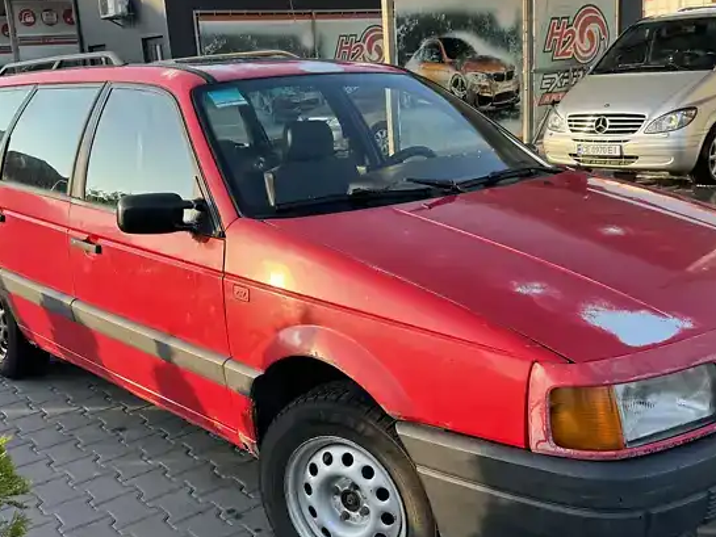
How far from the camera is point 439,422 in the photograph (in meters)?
2.46

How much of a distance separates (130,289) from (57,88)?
1.48 m

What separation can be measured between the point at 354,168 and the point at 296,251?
676mm

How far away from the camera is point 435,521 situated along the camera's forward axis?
2554 millimetres

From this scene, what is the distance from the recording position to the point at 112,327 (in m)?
3.82

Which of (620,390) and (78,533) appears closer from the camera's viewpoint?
(620,390)

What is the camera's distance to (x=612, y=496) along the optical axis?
7.33 ft

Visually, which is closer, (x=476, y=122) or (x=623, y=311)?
(x=623, y=311)

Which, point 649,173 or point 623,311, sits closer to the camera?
point 623,311

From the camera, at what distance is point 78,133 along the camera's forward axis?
13.6ft

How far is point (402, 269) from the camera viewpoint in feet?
8.77

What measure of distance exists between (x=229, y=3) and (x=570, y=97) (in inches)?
257

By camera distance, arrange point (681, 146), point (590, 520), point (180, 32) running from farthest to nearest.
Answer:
point (180, 32), point (681, 146), point (590, 520)

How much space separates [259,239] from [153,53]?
11897 millimetres

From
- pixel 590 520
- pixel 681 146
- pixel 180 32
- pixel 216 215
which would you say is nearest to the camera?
pixel 590 520

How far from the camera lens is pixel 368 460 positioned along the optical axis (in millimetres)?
2725

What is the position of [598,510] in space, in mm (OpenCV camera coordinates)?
(635, 639, 2244)

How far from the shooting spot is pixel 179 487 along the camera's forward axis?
3811 millimetres

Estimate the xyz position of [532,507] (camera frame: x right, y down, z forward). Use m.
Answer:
(0.47, 0.65, 2.30)

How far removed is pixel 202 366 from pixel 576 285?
1.49 m

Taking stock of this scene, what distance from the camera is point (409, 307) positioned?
2532mm

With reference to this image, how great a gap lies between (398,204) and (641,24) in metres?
8.17

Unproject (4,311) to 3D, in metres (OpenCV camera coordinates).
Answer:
(-2.05, 0.25, 4.99)
